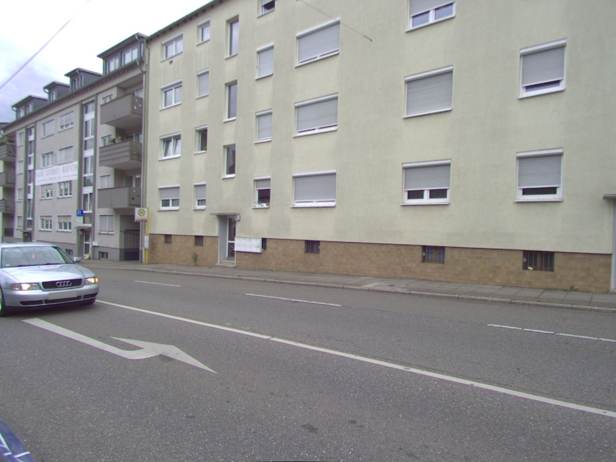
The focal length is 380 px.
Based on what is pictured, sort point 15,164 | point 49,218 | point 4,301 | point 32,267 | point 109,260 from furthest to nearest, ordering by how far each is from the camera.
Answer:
point 15,164 → point 49,218 → point 109,260 → point 32,267 → point 4,301

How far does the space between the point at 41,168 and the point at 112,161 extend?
16218 millimetres

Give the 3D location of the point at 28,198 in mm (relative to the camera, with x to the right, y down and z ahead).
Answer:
(-27355, -3120, 36861)

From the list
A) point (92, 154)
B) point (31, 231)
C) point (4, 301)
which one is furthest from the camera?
point (31, 231)

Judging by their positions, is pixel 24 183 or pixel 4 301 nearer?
pixel 4 301

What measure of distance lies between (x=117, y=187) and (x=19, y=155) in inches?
824

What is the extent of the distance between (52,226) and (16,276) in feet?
97.7

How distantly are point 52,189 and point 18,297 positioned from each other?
30487 mm

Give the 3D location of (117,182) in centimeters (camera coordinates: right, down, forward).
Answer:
(-1316, -326, 2619)

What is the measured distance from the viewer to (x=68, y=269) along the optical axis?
830cm

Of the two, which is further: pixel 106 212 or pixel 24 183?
pixel 24 183

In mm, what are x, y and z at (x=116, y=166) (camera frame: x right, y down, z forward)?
(-12589, -4128, 24930)

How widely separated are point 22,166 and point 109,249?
68.2ft

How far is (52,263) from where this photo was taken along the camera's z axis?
8.65 m

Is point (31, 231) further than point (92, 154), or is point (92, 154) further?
point (31, 231)

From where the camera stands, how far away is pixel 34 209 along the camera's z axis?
116 feet

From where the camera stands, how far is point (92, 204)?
2763 cm

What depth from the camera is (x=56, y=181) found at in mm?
32196

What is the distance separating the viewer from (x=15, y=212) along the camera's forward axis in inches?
1529

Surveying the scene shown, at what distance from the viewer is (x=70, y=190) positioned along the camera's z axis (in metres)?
30.7

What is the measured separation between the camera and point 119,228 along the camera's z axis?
25.4 metres

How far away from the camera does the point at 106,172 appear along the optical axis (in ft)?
87.2

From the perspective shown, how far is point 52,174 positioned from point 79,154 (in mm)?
5627
